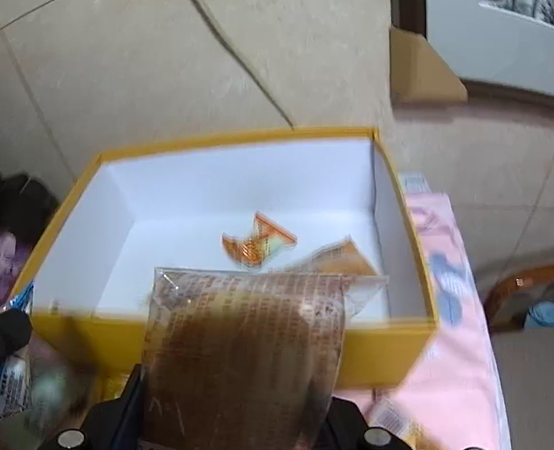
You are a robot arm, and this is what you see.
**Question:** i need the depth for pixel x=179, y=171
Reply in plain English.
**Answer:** 0.396 meters or so.

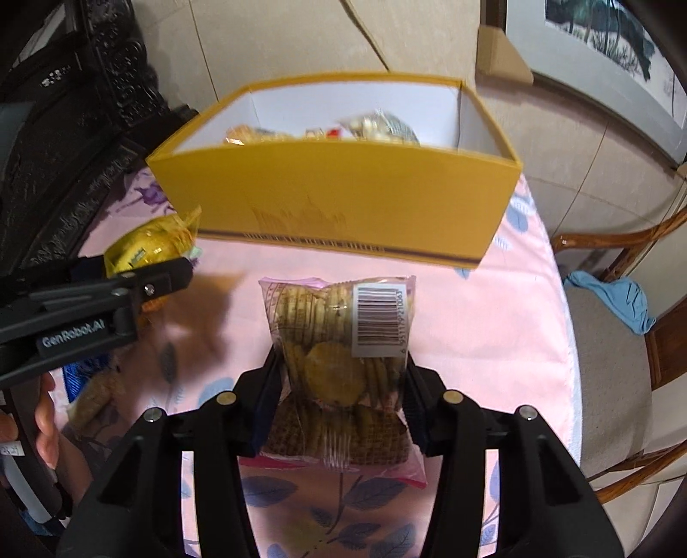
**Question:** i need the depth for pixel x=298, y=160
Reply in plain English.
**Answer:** 0.169 meters or so.

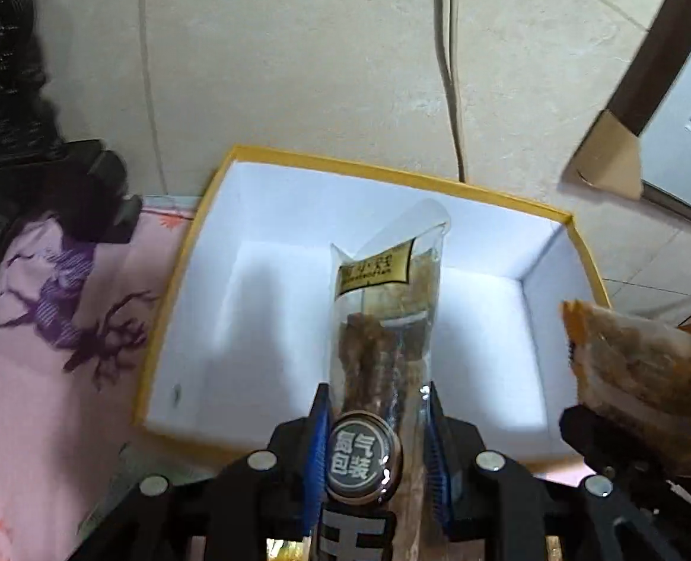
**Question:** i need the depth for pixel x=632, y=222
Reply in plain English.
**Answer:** 0.433 meters or so.

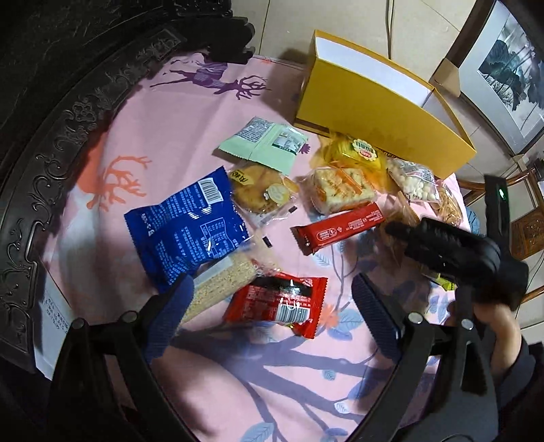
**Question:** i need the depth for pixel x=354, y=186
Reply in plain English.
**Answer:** 0.232 meters or so.

